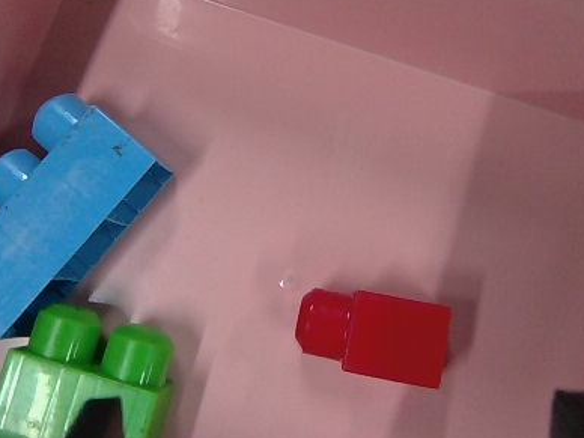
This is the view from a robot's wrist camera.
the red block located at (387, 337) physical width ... 0.03 m.
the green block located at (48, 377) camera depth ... 0.27 m.
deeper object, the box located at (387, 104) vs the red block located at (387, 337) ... The box.
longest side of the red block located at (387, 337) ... 0.06 m.
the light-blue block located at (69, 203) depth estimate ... 0.28 m.
